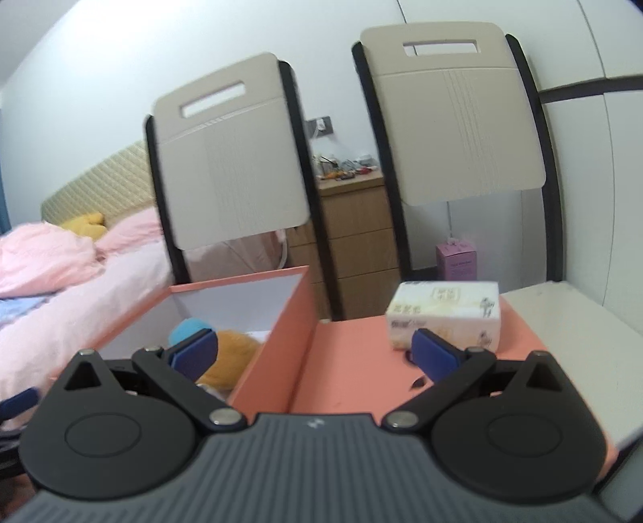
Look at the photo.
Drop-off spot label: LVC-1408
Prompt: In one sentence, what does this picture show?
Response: A dark robot gripper faces an open salmon-coloured box and a white pack on a table, with two folding chairs, a bed and a wooden chest of drawers behind.

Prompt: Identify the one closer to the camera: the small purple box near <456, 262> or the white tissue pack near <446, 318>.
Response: The white tissue pack.

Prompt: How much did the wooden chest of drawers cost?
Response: Can't tell from the photo.

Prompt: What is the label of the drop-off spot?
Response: LVC-1408

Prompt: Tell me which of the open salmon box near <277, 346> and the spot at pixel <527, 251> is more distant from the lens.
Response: The spot at pixel <527, 251>.

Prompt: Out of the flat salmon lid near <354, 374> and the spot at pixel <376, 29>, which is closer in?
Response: The flat salmon lid near <354, 374>.

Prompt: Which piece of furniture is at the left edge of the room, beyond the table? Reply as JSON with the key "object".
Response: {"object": "bed"}

